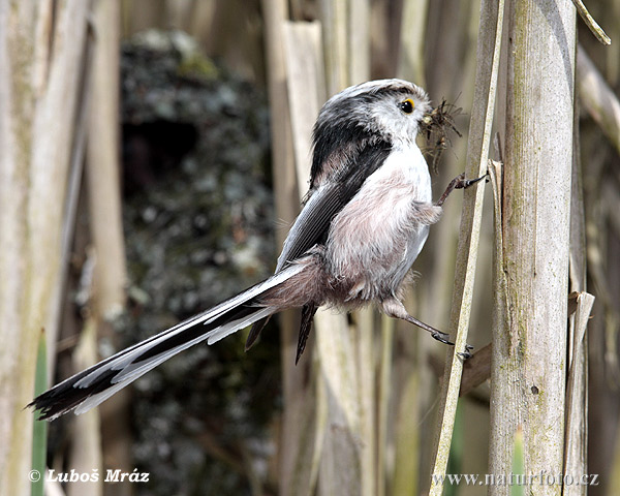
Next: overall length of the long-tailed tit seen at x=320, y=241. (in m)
0.133
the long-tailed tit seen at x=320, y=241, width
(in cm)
5.4
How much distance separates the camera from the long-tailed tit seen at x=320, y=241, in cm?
26.8
